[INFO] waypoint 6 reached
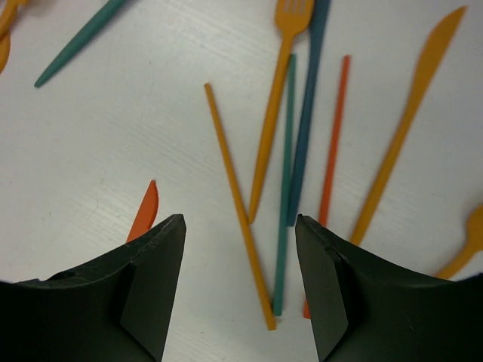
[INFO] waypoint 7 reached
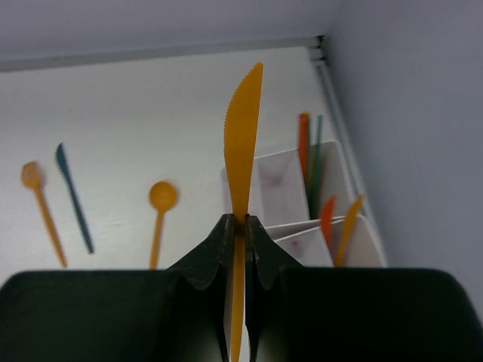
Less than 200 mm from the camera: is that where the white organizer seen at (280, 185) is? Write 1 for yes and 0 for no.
0
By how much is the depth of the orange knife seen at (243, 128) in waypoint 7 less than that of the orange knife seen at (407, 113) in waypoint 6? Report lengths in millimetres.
68 mm.
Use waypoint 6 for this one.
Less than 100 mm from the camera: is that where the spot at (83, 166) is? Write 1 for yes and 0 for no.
0
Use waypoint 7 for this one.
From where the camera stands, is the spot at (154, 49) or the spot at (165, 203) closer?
The spot at (165, 203).
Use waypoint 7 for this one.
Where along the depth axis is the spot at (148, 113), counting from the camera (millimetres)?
496 mm.
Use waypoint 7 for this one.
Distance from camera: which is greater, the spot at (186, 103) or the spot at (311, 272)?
The spot at (186, 103).
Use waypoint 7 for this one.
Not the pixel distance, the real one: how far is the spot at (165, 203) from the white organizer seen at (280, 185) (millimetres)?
179 mm.
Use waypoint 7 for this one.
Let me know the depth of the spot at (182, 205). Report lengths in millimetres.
452 mm.
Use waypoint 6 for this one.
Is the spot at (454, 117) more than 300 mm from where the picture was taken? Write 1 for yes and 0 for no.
0
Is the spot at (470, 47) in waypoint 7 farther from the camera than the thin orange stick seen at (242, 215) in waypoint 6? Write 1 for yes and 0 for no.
1
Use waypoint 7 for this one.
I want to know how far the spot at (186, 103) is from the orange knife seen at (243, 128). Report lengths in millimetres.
406 mm.
